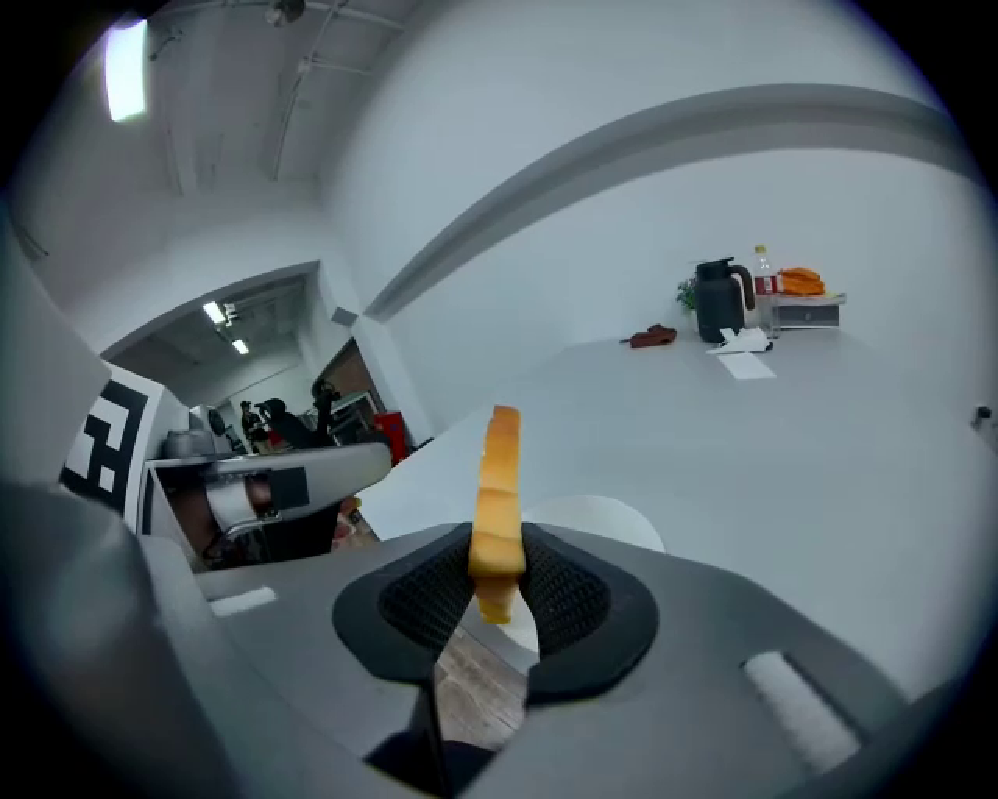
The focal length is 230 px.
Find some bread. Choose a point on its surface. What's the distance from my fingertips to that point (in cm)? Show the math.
Where the fingertips would meet: pixel (485, 511), depth ≈ 10.7 cm
Bread: pixel (501, 484), depth ≈ 11.5 cm
Ahead = object depth − fingertip depth = 11.5 − 10.7 = 0.8 cm
Right of the fingertips ≈ 0.8 cm
Down from the fingertips ≈ -1.1 cm
Straight-line distance = √(ahead² + right² + down²) = √(0.8² + 0.8² + (-1.1)²) = 1.6 cm
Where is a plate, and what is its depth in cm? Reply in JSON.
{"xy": [605, 514], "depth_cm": 20.6}
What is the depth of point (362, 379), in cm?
282.2
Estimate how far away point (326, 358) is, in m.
3.240
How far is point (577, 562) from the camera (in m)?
0.066
